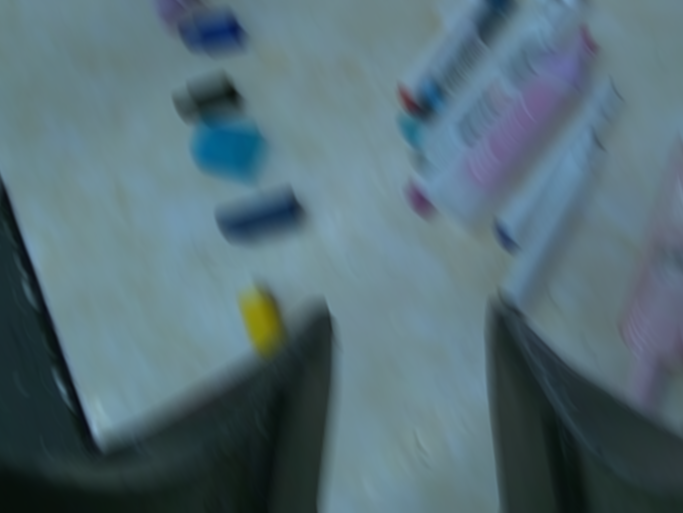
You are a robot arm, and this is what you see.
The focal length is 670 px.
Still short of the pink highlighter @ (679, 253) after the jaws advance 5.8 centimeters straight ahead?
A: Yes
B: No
A
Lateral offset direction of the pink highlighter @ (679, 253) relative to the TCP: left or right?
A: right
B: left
A
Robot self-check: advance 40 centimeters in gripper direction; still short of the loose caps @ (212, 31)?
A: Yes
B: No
B
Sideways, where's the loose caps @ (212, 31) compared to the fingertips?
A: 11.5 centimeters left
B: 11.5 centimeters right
A
